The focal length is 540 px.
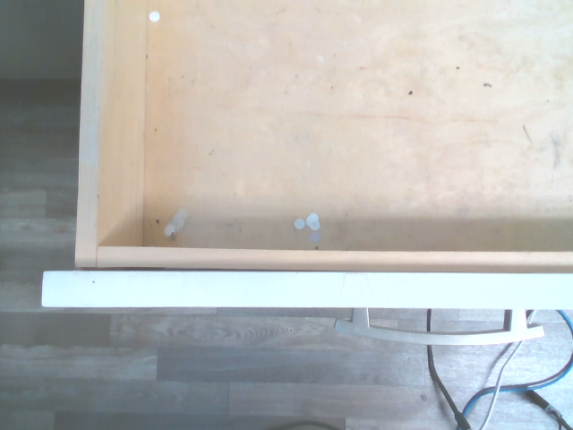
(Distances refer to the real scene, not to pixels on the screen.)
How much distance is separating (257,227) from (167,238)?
0.223 ft

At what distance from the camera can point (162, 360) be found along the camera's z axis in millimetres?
1122

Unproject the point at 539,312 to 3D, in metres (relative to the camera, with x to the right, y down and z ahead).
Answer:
(0.508, 0.206, 1.107)

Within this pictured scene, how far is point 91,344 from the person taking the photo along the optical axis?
1.13 meters

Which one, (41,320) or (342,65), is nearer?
(342,65)

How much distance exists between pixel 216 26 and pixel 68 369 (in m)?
0.94

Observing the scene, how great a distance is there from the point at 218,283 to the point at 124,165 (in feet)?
0.40

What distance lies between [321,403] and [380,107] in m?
0.84

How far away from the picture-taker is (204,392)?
1117 mm

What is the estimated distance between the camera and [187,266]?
315 millimetres

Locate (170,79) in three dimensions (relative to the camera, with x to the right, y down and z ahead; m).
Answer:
(-0.090, -0.101, 0.420)

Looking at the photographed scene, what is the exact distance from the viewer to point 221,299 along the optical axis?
30.3cm

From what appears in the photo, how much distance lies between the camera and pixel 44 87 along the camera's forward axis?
3.816ft

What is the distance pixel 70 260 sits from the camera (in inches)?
44.86

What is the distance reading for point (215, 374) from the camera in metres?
1.12

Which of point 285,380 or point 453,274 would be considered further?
point 285,380

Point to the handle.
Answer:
(440,338)

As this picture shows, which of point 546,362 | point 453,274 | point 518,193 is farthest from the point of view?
point 546,362
